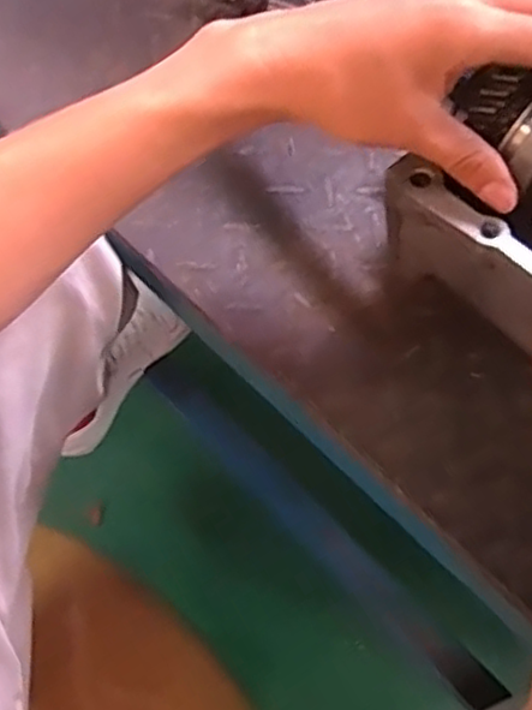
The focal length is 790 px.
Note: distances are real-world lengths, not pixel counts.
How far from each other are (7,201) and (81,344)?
13.5cm

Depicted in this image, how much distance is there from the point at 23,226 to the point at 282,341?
17.1 cm

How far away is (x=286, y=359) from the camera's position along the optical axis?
0.452 metres

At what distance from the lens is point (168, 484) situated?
100.8 centimetres

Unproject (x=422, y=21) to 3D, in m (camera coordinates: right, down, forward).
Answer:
(0.063, -0.137, 0.327)

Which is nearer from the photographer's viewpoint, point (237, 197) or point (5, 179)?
point (5, 179)

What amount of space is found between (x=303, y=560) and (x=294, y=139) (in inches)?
25.28

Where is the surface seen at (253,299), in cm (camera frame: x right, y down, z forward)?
(-0.8, -3.3, 46.4)

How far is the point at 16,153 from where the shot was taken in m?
0.350

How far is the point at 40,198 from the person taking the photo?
1.117 feet

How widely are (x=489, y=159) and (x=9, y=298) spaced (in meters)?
0.227

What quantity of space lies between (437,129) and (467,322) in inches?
5.46

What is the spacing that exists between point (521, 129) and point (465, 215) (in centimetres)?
4.4

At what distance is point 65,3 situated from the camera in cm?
54.4

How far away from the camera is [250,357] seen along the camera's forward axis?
1.493 feet

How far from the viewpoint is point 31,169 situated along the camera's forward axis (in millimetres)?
341

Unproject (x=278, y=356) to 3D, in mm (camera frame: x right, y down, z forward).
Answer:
(6, 1, 454)

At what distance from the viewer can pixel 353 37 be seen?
334 mm

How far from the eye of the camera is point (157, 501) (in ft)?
3.334

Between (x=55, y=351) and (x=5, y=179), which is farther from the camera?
(x=55, y=351)
